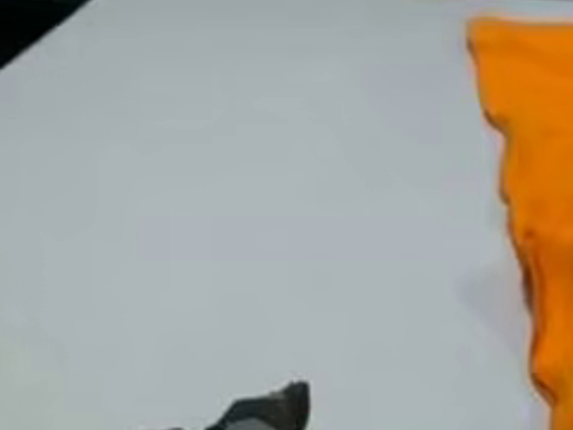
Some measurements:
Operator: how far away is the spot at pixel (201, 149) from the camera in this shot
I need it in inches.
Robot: 16.8
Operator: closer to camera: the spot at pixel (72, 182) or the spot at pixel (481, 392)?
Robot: spot at pixel (481, 392)
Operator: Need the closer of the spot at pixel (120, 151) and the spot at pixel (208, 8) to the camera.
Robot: spot at pixel (120, 151)
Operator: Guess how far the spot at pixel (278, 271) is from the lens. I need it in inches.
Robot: 13.0
